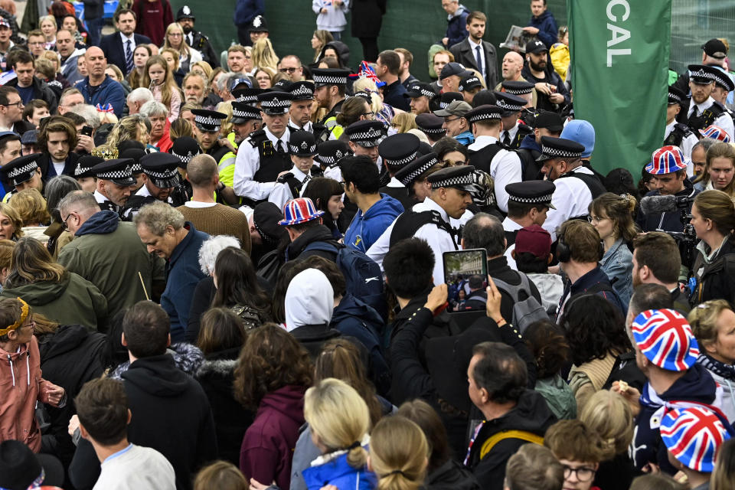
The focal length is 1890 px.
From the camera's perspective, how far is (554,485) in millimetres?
6621

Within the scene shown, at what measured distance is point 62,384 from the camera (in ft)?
33.3

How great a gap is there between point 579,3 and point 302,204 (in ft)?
15.0

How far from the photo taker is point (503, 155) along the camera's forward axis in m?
15.8

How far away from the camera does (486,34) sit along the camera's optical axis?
3016 centimetres

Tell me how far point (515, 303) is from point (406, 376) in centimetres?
139

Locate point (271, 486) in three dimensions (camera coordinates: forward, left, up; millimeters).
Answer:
(7973, 406, -1021)

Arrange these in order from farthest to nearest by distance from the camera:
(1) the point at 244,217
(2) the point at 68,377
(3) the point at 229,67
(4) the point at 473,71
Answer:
1. (3) the point at 229,67
2. (4) the point at 473,71
3. (1) the point at 244,217
4. (2) the point at 68,377

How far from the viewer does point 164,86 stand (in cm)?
2298

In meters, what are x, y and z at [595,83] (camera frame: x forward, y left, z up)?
(16.11, -1.94, 1.38)

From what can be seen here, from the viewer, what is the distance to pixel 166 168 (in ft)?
47.2

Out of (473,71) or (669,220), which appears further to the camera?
(473,71)

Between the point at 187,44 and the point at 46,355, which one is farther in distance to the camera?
the point at 187,44

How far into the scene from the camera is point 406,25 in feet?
104

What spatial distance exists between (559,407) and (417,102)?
42.3 feet

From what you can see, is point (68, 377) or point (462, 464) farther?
point (68, 377)

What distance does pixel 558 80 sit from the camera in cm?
2545

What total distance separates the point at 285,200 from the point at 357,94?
3913 millimetres

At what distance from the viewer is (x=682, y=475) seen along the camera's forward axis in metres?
7.30

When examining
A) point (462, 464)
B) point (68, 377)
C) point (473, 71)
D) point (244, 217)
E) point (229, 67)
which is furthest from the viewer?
point (229, 67)

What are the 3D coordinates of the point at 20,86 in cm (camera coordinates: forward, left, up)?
(2336, 430, 196)

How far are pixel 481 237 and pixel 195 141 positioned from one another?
6427 mm

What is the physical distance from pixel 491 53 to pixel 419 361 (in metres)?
19.1
